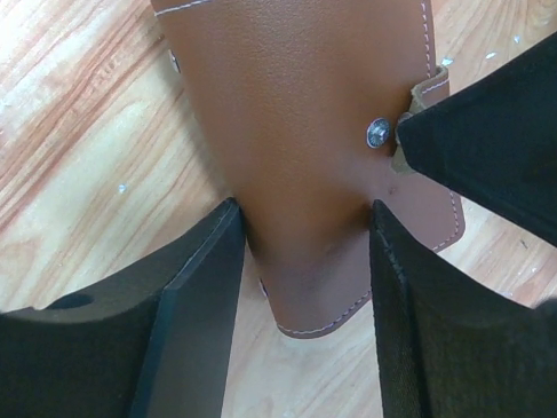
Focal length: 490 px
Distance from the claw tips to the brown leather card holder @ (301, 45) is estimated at 0.053 meters.
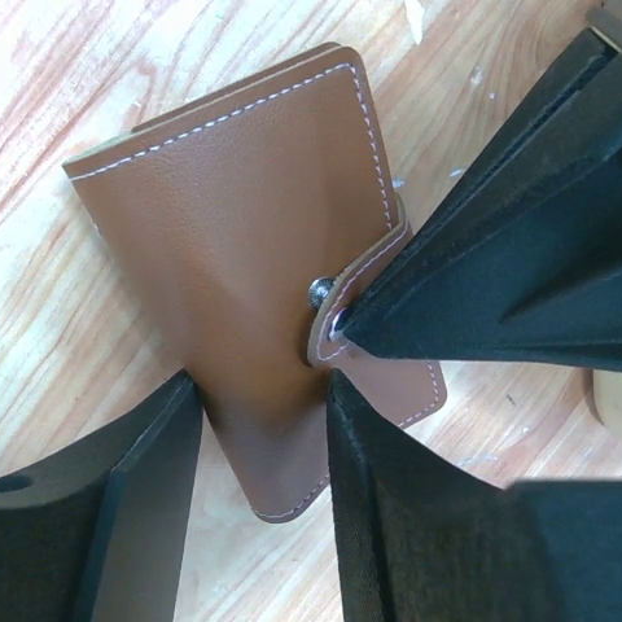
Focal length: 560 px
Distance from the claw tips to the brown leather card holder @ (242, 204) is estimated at 0.053 meters.
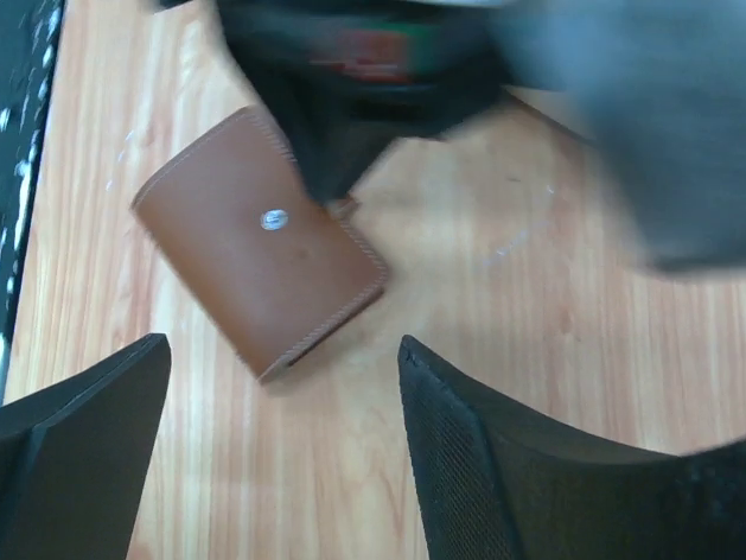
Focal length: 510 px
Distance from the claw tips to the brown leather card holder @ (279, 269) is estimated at 0.076 meters.
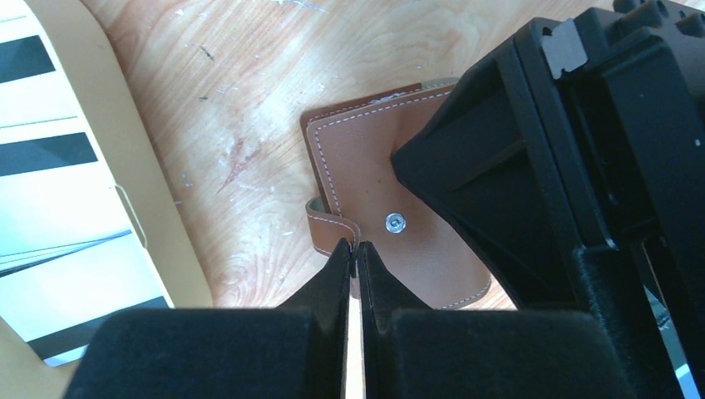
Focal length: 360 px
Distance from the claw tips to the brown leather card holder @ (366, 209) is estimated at 0.017 meters.
